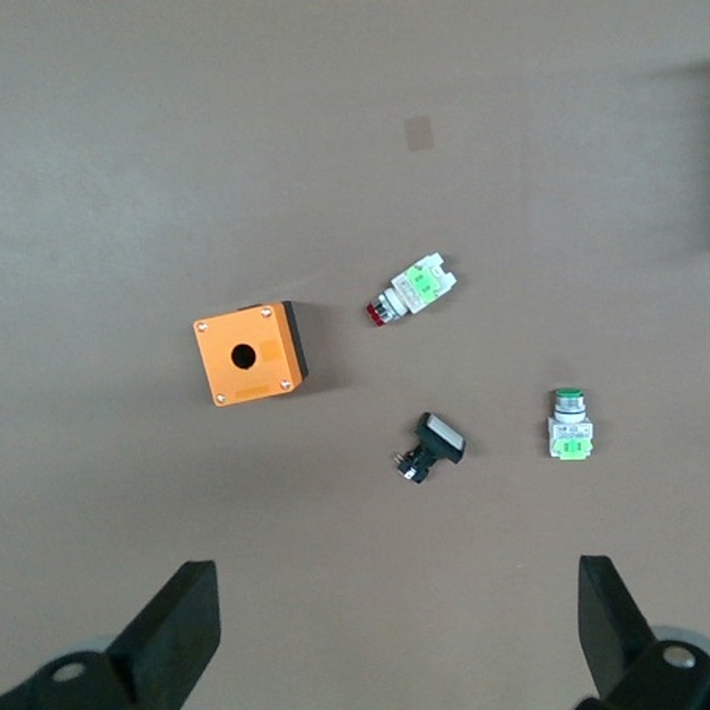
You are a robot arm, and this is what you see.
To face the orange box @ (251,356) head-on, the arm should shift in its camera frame up.
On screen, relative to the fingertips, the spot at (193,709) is lower.
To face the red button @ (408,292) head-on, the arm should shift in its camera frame up.
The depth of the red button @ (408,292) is 551 millimeters.
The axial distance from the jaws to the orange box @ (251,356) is 373 millimeters.
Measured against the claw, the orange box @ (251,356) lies left.
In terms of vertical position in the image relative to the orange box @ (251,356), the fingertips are further down.
